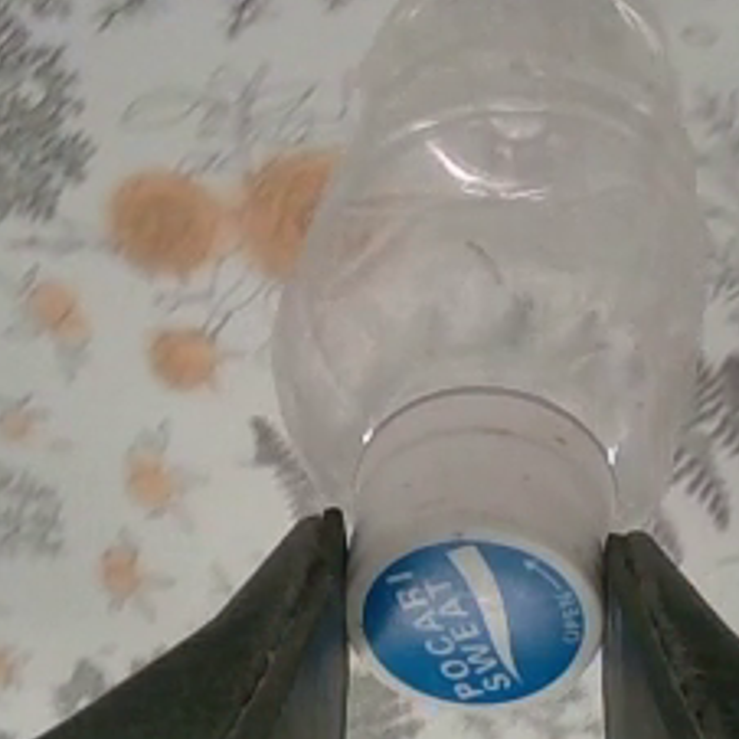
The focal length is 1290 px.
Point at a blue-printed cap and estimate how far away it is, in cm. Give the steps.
Position in the image: (479, 586)
Endpoints: (477, 541), (477, 704)
Span in pixels = 704 − 541 = 163 px
Physical span ≈ 1.7 cm
Distance = focal length × physical span ÷ span in pixels = 1290 × 1.7 ÷ 163 = 13.5 cm
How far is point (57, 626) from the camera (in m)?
0.403
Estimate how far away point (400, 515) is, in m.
0.138
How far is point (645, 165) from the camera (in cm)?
19.6
